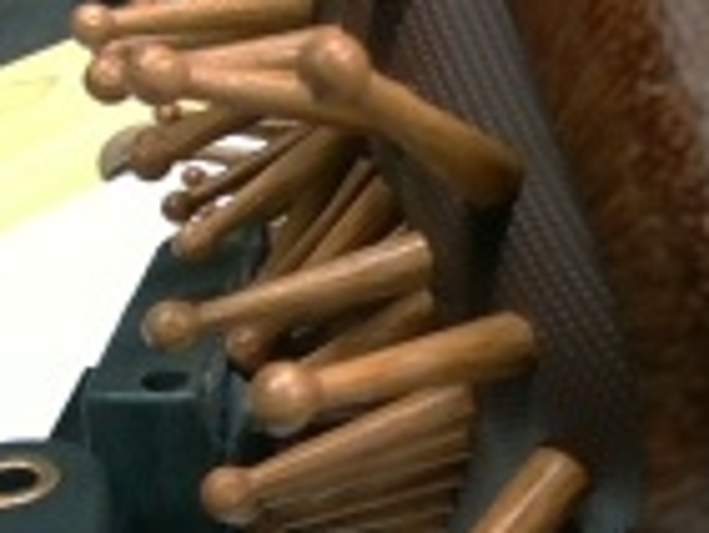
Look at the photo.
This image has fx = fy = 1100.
Depth of pixel column 138, row 460 from the viewer?
Answer:
Around 3 inches.
Looking at this photo, is pixel column 183, row 379 farther from the camera than pixel column 615, row 62?
Answer:
Yep
From this vantage point, how far off is pixel column 42, row 500?
Answer:
Approximately 3 inches.
Tell me the distance from the camera to pixel column 610, row 404.
Answer:
Roughly 3 inches.
So how far away from us is pixel column 424, row 505 in this picture?
Answer:
It's roughly 4 inches from the lens.
